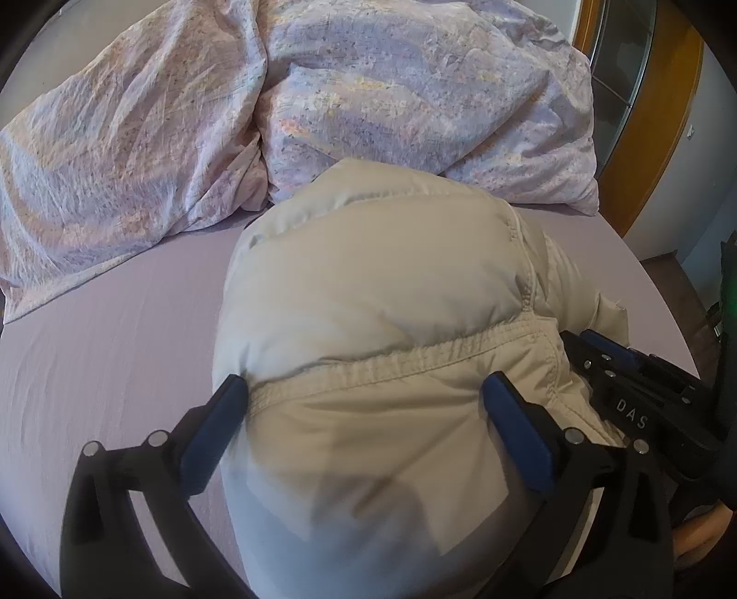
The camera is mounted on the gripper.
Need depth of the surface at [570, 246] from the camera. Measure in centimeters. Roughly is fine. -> It's roughly 33 centimeters from the lens.
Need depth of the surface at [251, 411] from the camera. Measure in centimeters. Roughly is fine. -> It's roughly 10 centimeters from the lens.
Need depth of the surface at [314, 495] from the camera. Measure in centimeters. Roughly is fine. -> It's roughly 8 centimeters from the lens.
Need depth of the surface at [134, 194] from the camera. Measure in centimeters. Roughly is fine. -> It's roughly 22 centimeters from the lens.
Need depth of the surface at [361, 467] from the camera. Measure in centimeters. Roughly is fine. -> It's roughly 9 centimeters from the lens.
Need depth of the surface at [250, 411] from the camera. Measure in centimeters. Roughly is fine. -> It's roughly 10 centimeters from the lens.
